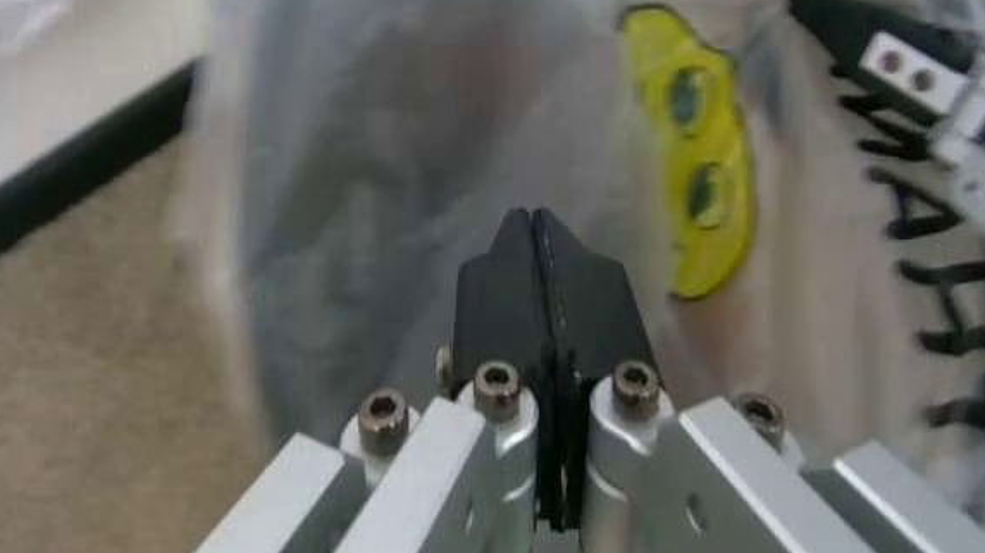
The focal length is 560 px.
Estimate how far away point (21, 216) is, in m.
0.449
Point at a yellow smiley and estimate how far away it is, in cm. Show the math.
Pixel: (682, 76)
Endpoints: (662, 153), (745, 138)
Apparent size = √((745 − 662)² + (153 − 138)²) = 84 px
Actual size ≈ 3.2 cm
Depth = focal length × actual size / apparent size = 560 × 3.2 / 84 = 21.3 cm
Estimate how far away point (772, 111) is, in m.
0.216
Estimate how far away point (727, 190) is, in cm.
22.2
